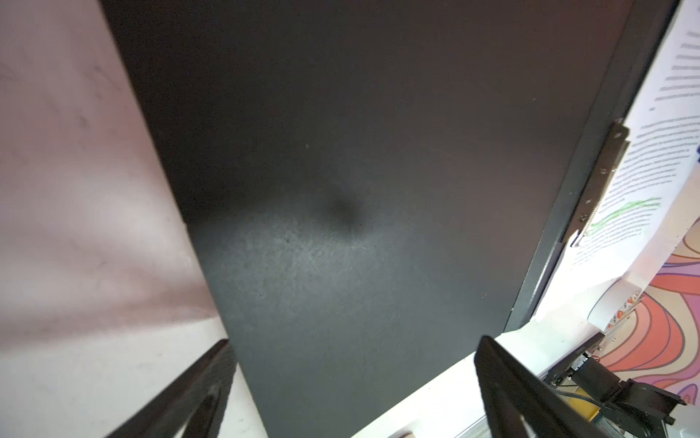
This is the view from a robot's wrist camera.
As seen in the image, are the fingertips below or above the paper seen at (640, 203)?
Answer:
The fingertips appear below the paper seen at (640, 203) in the image.
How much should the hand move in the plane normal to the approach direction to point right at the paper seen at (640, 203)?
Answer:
It's 34.4 cm right and 2.8 cm down in the gripper's frame.
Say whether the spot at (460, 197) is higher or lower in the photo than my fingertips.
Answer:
In the photo, the spot at (460, 197) appears higher than the fingertips.
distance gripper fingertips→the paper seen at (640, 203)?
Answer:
I'd put it at 39.7 cm.
